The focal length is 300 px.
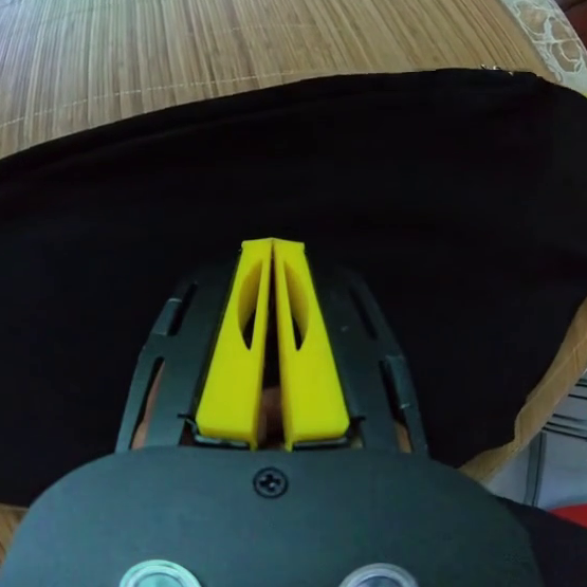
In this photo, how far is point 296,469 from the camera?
2.09 inches

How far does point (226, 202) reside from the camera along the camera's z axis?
6.55 inches

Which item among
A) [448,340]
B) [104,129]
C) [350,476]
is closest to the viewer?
[350,476]

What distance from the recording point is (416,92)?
20.3 cm

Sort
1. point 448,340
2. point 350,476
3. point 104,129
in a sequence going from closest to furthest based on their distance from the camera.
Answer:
1. point 350,476
2. point 104,129
3. point 448,340

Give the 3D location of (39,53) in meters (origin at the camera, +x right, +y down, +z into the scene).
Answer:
(-0.210, -0.192, 0.133)

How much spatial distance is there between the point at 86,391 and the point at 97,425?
0.070 ft

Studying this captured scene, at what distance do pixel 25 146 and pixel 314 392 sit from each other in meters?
0.238

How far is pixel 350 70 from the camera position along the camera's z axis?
21.2 cm

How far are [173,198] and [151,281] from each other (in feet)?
0.165

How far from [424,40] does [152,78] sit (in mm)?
303

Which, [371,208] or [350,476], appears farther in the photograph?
[371,208]

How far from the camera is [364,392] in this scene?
74 millimetres

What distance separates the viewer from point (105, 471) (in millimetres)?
47

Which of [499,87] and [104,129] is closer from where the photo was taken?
[104,129]

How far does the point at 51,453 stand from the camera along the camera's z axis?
0.135 m

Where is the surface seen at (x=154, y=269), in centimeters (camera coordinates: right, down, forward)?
(-7.7, -1.2, 15.5)

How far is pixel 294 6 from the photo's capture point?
20.0cm

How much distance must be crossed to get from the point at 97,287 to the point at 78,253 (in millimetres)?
24

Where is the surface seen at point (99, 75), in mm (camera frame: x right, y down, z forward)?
(-145, -159, 153)

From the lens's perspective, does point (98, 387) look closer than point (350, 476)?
No

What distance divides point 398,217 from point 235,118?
0.414 feet

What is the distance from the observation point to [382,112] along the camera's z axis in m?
0.193
